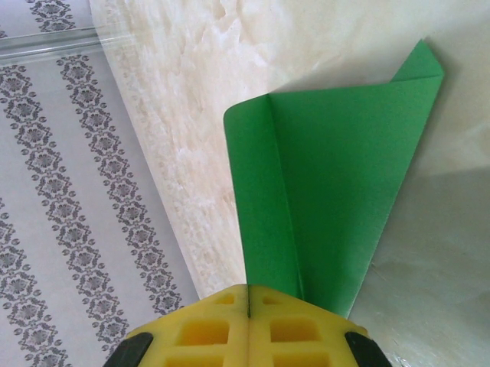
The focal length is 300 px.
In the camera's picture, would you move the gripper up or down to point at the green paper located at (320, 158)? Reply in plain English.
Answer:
Seen from the hand camera, aiming at the green paper calls for a shift up.
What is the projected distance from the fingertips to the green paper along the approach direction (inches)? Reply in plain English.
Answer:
The green paper lies ahead of the gripper tips, along the gripper axis, by 1.5 inches.
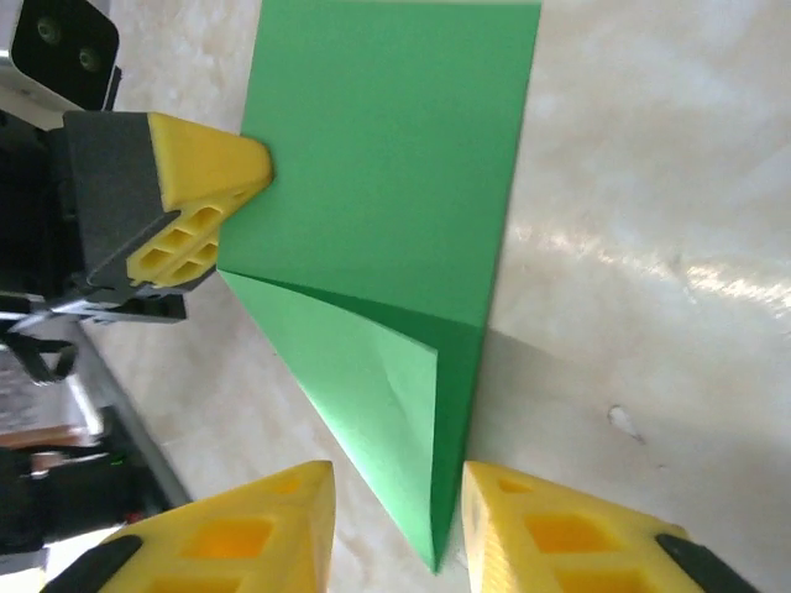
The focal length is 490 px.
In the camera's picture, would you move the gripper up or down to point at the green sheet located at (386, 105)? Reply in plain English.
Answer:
Seen from the hand camera, aiming at the green sheet calls for a shift up.
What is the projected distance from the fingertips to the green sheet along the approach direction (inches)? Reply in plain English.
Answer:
The green sheet lies ahead of the gripper tips, along the gripper axis, by 4.4 inches.
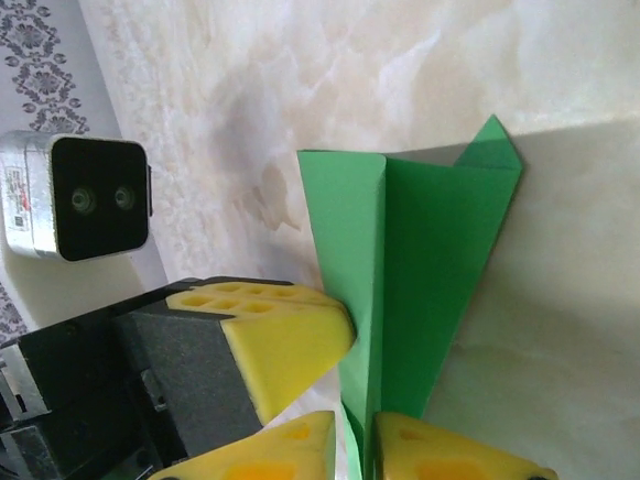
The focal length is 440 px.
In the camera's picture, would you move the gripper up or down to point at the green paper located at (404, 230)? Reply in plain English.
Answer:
Seen from the hand camera, aiming at the green paper located at (404, 230) calls for a shift up.
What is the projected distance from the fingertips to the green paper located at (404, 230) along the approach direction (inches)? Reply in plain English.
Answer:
The green paper located at (404, 230) lies ahead of the gripper tips, along the gripper axis, by 1.1 inches.
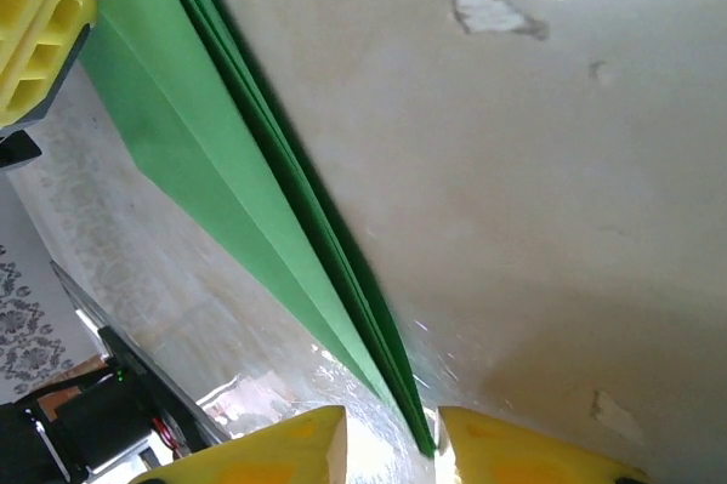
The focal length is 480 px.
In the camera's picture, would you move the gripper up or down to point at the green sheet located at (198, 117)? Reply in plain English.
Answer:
Seen from the hand camera, aiming at the green sheet calls for a shift up.
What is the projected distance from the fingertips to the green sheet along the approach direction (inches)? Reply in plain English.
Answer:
The green sheet lies ahead of the gripper tips, along the gripper axis, by 1.7 inches.
